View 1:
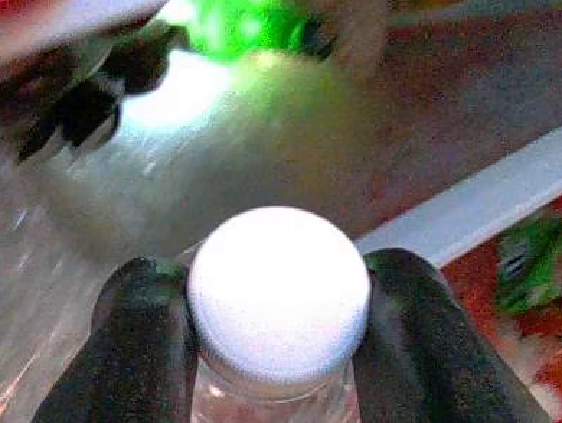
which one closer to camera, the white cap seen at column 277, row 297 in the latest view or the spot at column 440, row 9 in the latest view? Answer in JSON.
{"result": "white cap seen at column 277, row 297 in the latest view"}
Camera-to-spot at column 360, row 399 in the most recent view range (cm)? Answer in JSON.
{"result_cm": 9.1}
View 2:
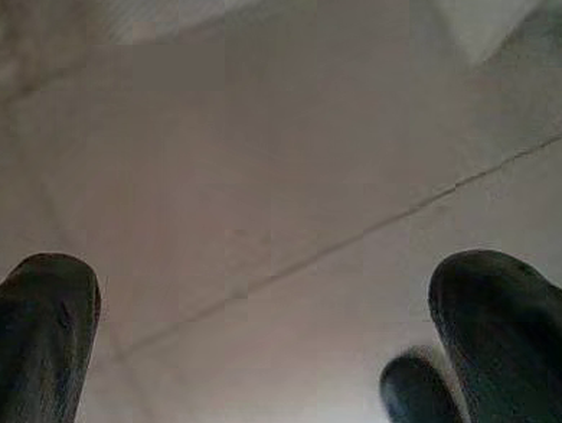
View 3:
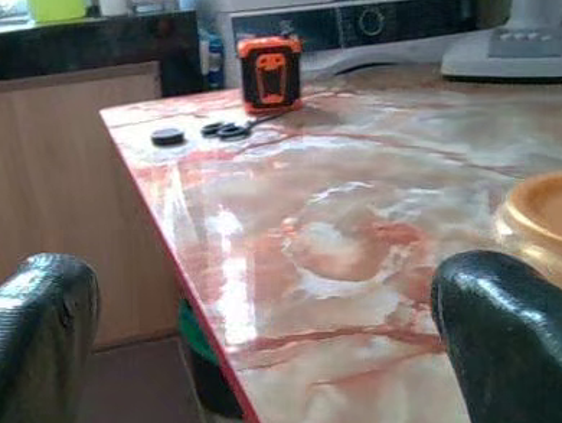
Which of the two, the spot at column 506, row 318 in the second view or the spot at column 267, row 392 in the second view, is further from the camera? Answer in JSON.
{"result": "spot at column 267, row 392 in the second view"}
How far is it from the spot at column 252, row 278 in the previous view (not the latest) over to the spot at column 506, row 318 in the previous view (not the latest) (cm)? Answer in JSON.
{"result_cm": 57.7}
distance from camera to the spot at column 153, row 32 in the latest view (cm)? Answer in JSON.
{"result_cm": 114.1}
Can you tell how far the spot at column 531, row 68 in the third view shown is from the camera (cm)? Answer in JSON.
{"result_cm": 83.3}
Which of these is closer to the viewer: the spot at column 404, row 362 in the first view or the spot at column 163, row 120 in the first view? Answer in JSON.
{"result": "spot at column 404, row 362 in the first view"}
